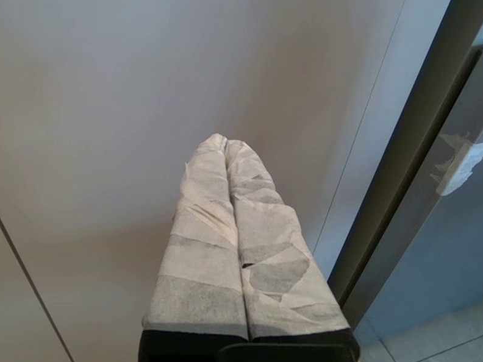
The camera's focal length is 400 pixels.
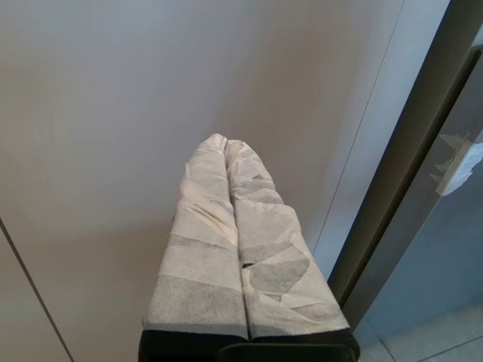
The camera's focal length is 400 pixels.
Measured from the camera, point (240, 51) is 39.0 centimeters away.
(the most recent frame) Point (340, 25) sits 42.2 centimeters from the camera.
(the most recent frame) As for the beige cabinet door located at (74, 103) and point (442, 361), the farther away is point (442, 361).
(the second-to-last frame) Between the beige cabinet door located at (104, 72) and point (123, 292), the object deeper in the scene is point (123, 292).
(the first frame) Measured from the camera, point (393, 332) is 105.3 centimeters away.
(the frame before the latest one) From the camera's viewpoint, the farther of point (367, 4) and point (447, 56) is point (447, 56).
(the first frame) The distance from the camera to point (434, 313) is 107.1 centimeters.
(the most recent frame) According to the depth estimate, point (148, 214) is 49.7 centimeters from the camera.
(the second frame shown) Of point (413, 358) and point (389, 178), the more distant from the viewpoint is point (413, 358).
